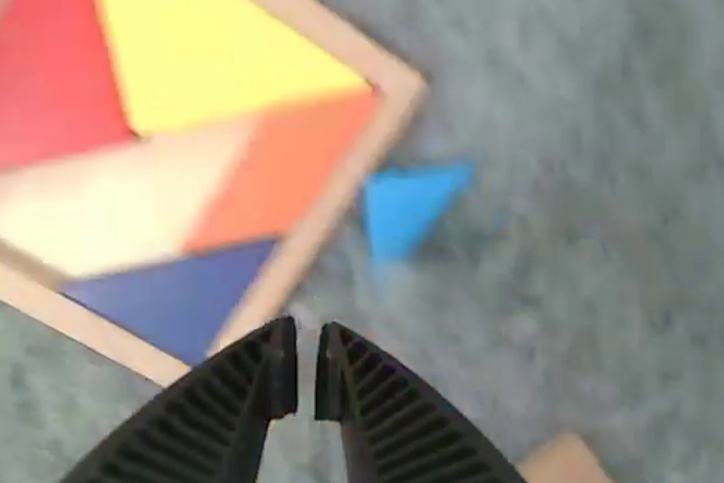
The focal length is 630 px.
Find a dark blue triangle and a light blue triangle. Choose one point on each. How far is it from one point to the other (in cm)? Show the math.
Dark blue triangle: pixel (175, 303), depth ≈ 19.4 cm
Light blue triangle: pixel (406, 199), depth ≈ 18.8 cm
Gap across the image ≈ 7.7 cm
Depth gap = 19.4 - 18.8 = 0.6 cm
Total distance = √(gap across the image² + depth gap²) = √(7.7² + 0.6²) = 7.7 cm
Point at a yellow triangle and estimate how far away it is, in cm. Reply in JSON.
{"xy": [200, 54], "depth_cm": 18.0}
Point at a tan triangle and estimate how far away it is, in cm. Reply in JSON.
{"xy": [562, 469], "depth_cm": 21.7}
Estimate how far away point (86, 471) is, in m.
0.085
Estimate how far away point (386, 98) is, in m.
0.187
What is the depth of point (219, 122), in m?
0.187
